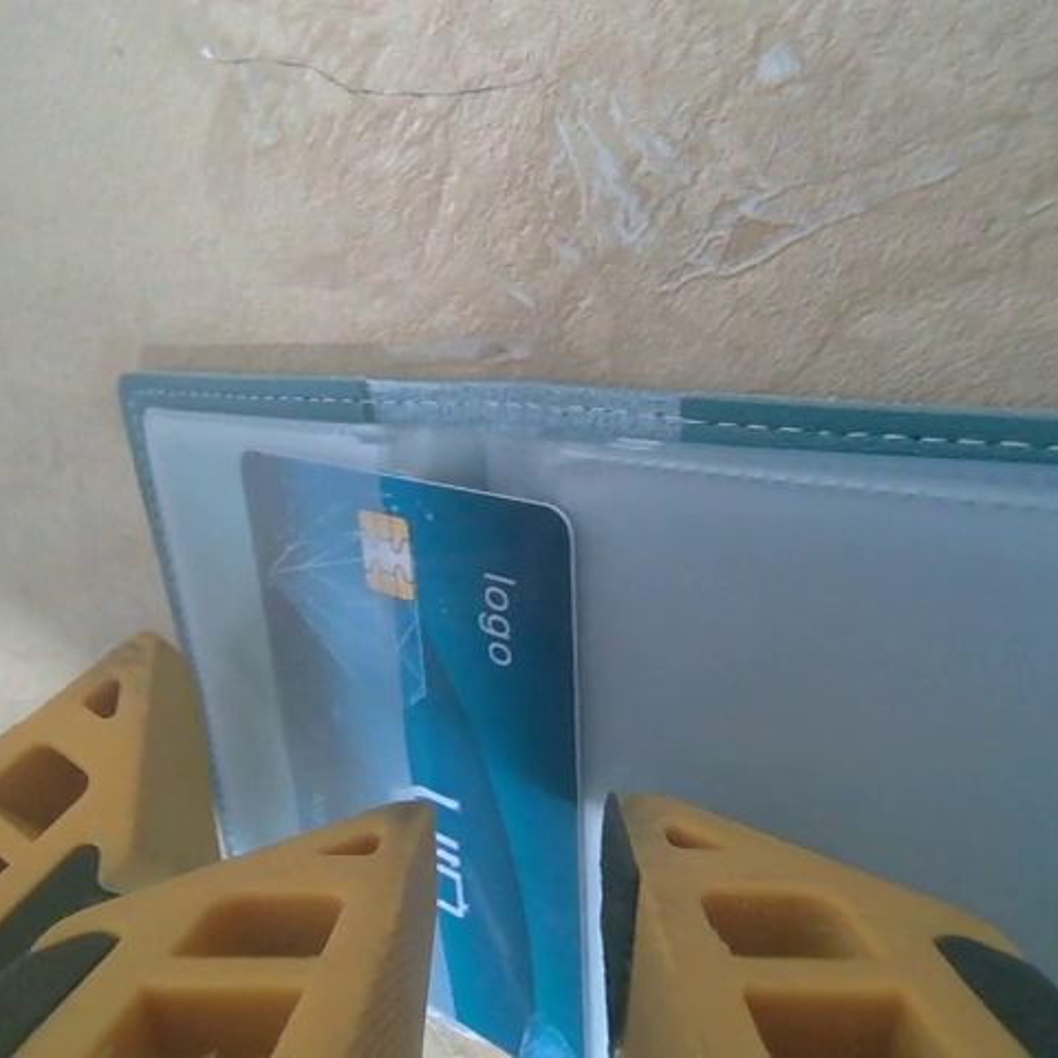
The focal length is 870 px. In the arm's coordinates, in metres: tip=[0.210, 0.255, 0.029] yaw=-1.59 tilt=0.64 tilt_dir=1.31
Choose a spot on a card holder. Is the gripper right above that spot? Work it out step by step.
Card holder: pixel (944, 673)
Going straight down, the gripper lands at: (600, 770)
Gap right in the picture ≈ 0.036 m
Gap up in the picture ≈ 0.023 m
Picture right, in the arm's axes = (cos(yaw), sin(yaw)) = (cos(-1.59), sin(-1.59)) = (-0.019, -1.000)
Picture up, in the arm's axes = (-sin(yaw), cos(yaw)) = (1.000, -0.019)
Move = gap right × picture right + gap up × picture up = 0.036 × (-0.019, -1.000) + 0.023 × (1.000, -0.019) = (0.022, -0.036) m
New position = tip + move = (0.210, 0.255) + (0.022, -0.036) = (0.232, 0.219) m
Length of the move = √(0.022² + (-0.036)²) = 0.042 m
Lined up (within 0.02 m)? 0.042 ≥ 0.02, so no
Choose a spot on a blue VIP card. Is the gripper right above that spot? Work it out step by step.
Blue VIP card: pixel (419, 596)
Going straight down, the gripper lands at: (600, 770)
Gap right in the picture ≈ -0.027 m
Gap up in the picture ≈ 0.016 m
Picture right, in the arm's axes = (cos(yaw), sin(yaw)) = (cos(-1.59), sin(-1.59)) = (-0.019, -1.000)
Picture up, in the arm's axes = (-sin(yaw), cos(yaw)) = (1.000, -0.019)
Move = gap right × picture right + gap up × picture up = -0.027 × (-0.019, -1.000) + 0.016 × (1.000, -0.019) = (0.017, 0.027) m
New position = tip + move = (0.210, 0.255) + (0.017, 0.027) = (0.227, 0.282) m
Length of the move = √(0.017² + 0.027²) = 0.032 m
Lined up (within 0.02 m)? 0.032 ≥ 0.02, so no
